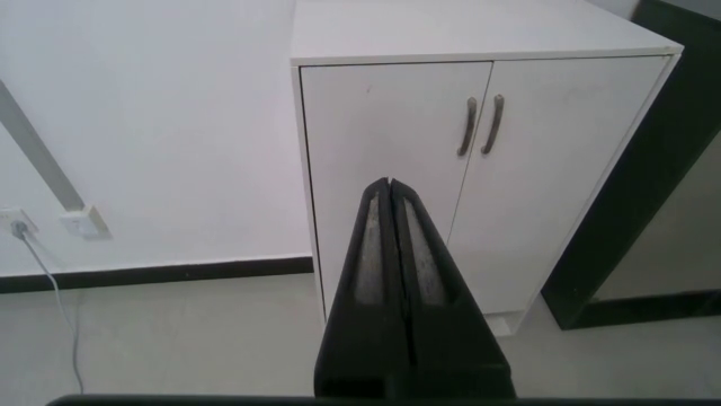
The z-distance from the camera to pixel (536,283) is 77.6 centimetres.
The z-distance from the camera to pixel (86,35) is 59.3 centimetres.
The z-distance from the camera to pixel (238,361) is 88.9 centimetres.
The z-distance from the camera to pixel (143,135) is 72.3 centimetres.
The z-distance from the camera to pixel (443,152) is 50.7 centimetres.
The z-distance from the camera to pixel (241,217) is 90.4 centimetres.
